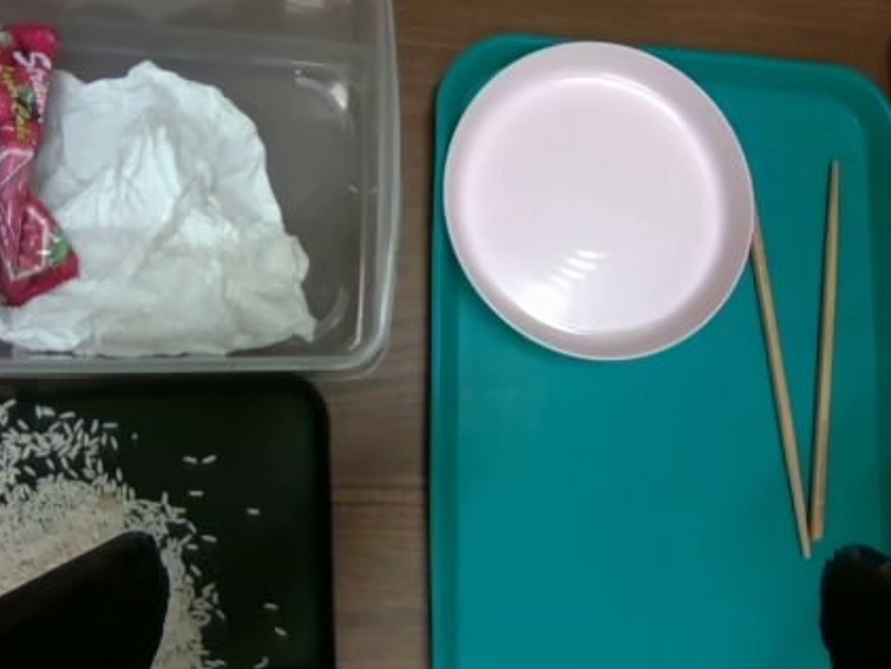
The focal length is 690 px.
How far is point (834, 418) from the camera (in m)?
0.436
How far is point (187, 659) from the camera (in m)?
0.354
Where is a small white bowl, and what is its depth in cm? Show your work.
Position in the image: (595, 170)
Opposite edges: (598, 43), (598, 358)
Size in pixels = 358 - 43 = 315 px
Physical size ≈ 18.5 cm
Depth = focal length · physical size / size in pixels = 690 · 18.5 / 315 = 40.5 cm
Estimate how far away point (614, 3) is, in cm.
43.5
